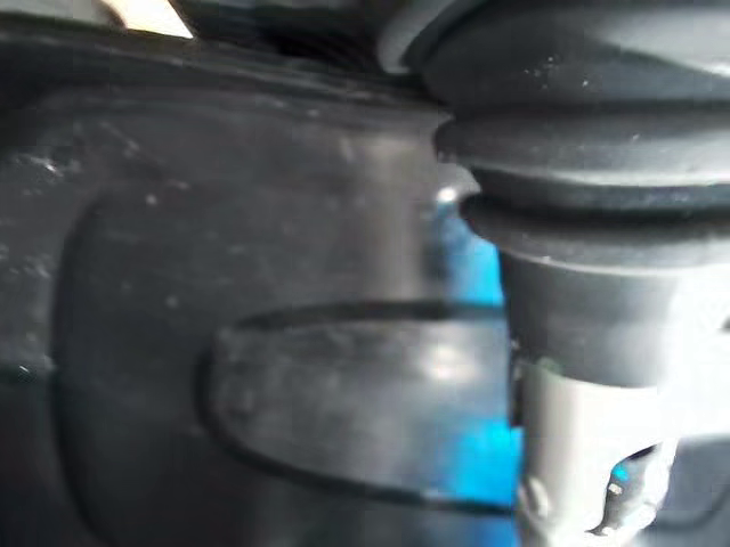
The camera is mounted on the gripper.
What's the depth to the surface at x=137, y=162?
0.122 m.

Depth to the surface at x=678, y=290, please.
0.056 m.

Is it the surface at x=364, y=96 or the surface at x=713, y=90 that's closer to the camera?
The surface at x=713, y=90.

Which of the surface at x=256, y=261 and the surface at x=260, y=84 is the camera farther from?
The surface at x=256, y=261.

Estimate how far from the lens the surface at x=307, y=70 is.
0.094 m.

